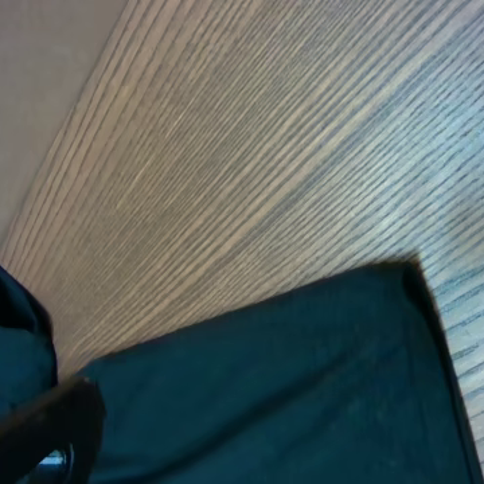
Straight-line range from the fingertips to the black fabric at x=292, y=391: 180 mm.
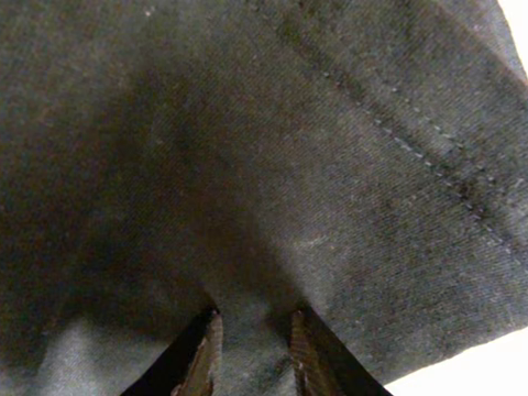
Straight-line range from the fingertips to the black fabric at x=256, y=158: 46 mm.
